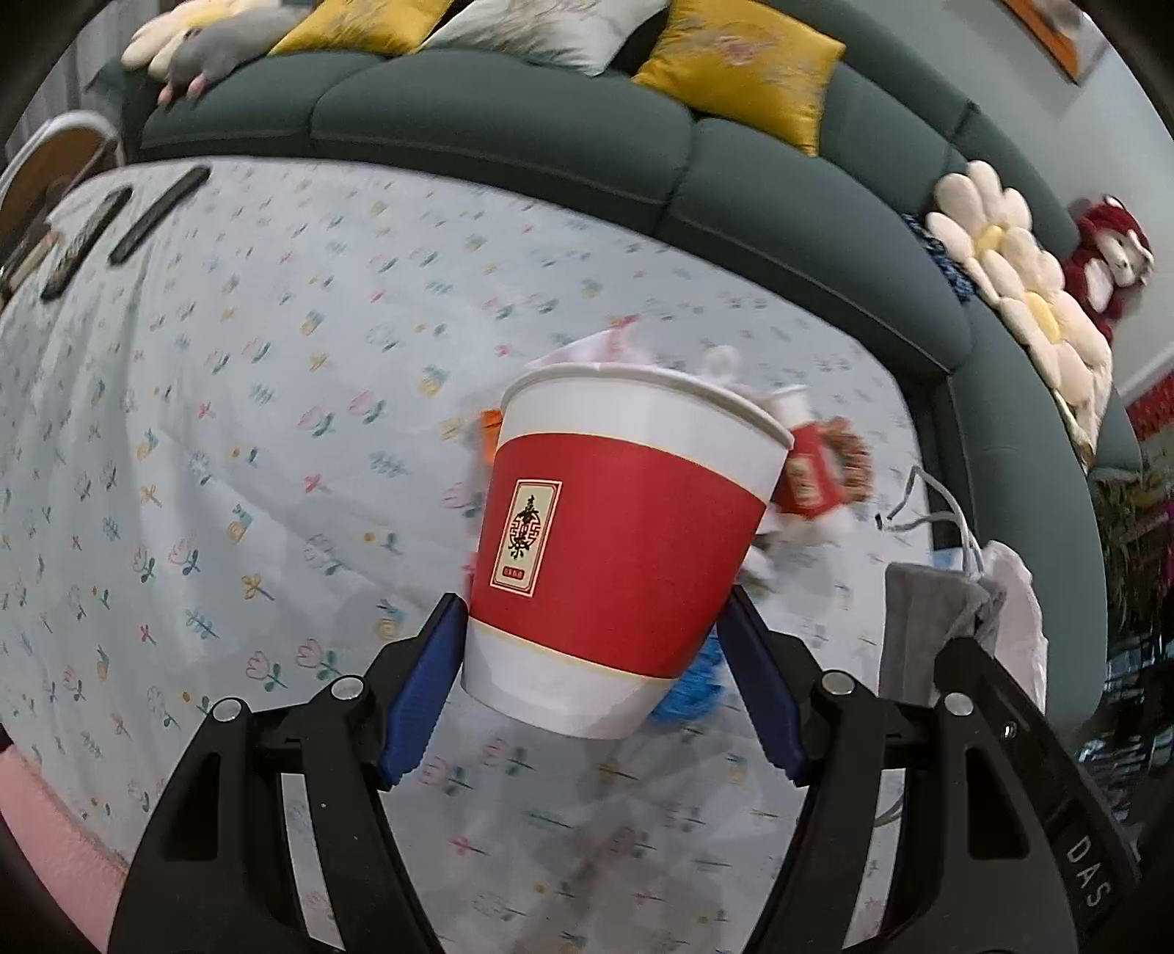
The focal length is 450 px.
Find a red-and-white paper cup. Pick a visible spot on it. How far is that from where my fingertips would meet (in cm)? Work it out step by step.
Where the fingertips would meet: pixel (587, 594), depth: about 13.1 cm
Red-and-white paper cup: pixel (633, 481), depth: about 9.8 cm
Ahead = object depth - fingertip depth = 9.8 - 13.1 = -3.3 cm
Right of the fingertips: about 1.0 cm
Down from the fingertips: about -3.4 cm
Straight-line distance = sqrt(ahead^2 + right^2 + down^2) = sqrt((-3.3)^2 + 1.0^2 + (-3.4)^2) = 4.8 cm
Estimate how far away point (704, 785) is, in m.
0.190
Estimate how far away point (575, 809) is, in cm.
17.2
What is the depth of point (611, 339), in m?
0.224
